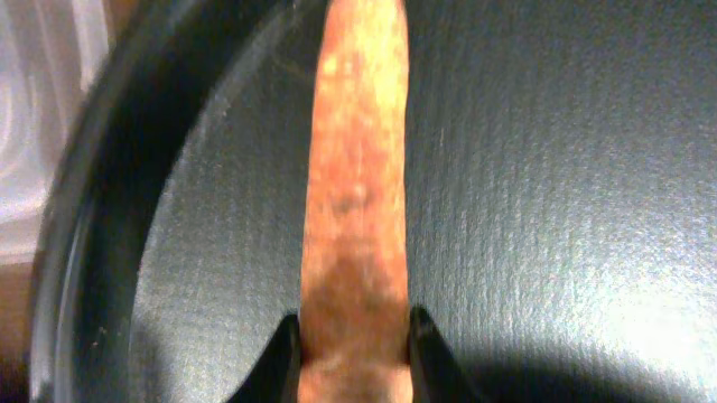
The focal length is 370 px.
depth reading for point (x=615, y=308): 103 mm
point (x=188, y=21) camera range: 85 mm
point (x=355, y=61) depth: 79 mm
distance camera to point (x=248, y=80): 100 mm
camera-nearest of point (x=549, y=213) and point (x=375, y=97): Point (x=375, y=97)
Euclidean distance point (x=188, y=21) to point (x=355, y=61): 42 mm
point (x=513, y=49) observed depth: 96 mm
